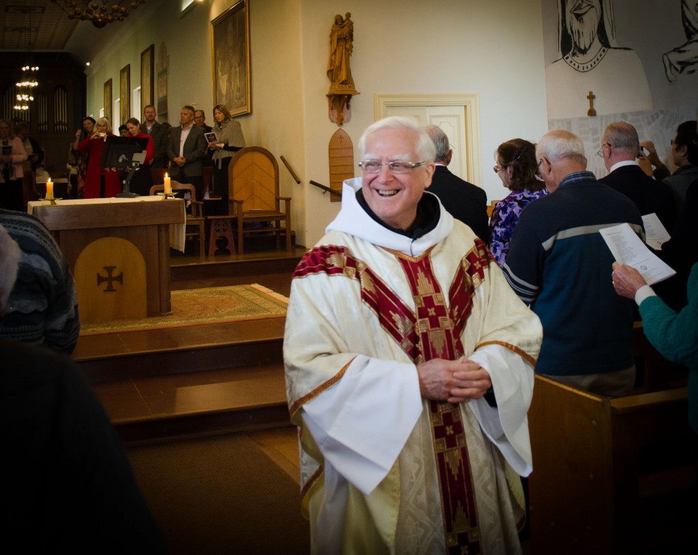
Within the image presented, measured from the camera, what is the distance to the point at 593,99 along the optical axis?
5094mm

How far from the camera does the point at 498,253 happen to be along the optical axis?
11.9 feet

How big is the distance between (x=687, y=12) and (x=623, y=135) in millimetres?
1188

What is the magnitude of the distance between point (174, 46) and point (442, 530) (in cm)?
1458

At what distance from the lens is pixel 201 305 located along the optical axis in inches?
257

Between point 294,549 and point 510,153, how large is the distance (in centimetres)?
201

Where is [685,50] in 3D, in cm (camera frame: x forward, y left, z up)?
(431, -191, 129)

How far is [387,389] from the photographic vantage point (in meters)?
1.90

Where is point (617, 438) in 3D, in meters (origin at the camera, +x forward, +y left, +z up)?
(2.37, -0.84, -0.50)

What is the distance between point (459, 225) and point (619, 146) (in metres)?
1.71

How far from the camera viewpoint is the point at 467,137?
10242 mm

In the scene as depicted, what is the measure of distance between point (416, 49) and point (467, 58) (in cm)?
78

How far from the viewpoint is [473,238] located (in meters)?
2.28

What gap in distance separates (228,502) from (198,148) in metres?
7.95

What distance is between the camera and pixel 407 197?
209cm

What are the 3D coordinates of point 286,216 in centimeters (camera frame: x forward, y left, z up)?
(966, 79, 78)

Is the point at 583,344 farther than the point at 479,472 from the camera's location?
Yes

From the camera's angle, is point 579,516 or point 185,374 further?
point 185,374

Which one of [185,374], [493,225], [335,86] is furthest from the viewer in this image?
[335,86]

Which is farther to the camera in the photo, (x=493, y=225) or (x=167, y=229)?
(x=167, y=229)

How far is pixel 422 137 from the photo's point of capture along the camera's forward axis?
212 cm

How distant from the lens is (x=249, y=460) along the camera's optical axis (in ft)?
13.0

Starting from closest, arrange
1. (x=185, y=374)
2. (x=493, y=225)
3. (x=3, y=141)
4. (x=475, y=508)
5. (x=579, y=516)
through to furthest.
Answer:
(x=475, y=508), (x=579, y=516), (x=493, y=225), (x=185, y=374), (x=3, y=141)
